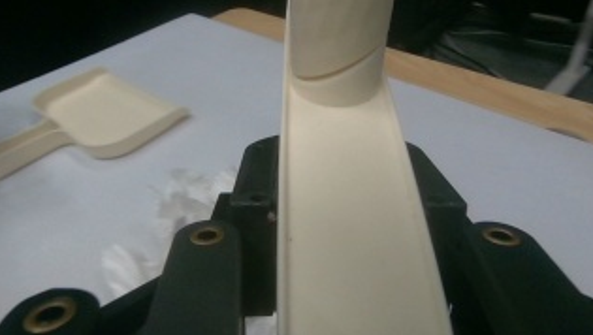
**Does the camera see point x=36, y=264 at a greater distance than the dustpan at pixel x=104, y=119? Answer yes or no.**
no

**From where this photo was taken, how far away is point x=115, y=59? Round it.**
55cm or so.

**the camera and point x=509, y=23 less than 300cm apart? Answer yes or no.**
yes

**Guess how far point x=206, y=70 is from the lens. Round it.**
Roughly 50cm.

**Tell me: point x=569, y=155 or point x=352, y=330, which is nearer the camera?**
Point x=352, y=330 is the nearer one.

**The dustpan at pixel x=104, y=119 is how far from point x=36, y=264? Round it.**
Roughly 19cm.

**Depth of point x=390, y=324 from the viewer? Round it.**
7cm or so.

